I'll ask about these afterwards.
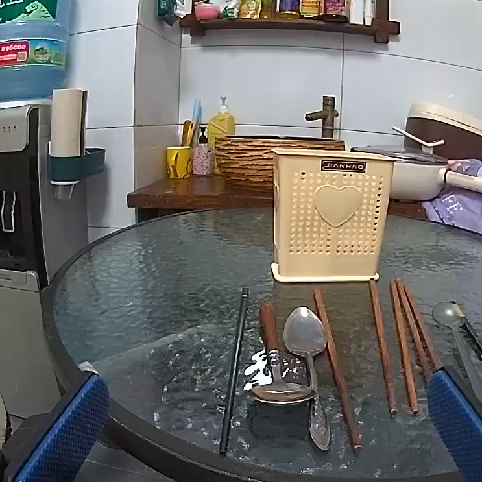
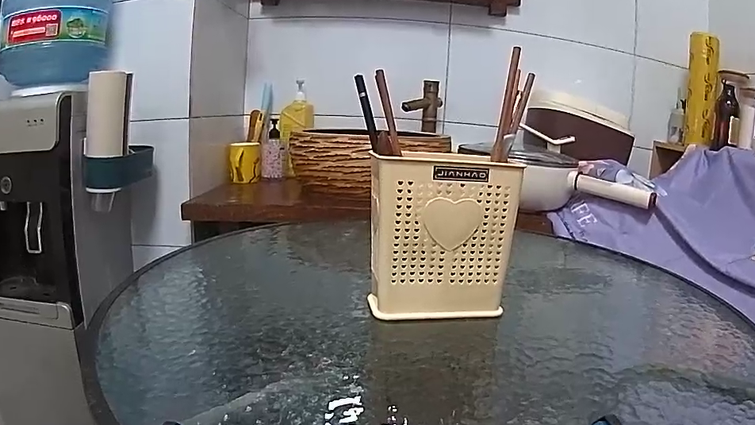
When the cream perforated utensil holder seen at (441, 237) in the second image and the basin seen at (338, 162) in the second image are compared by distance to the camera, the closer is the cream perforated utensil holder.
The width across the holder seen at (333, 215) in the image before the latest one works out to 0.135 m.
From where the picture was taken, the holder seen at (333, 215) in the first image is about 0.460 m away.
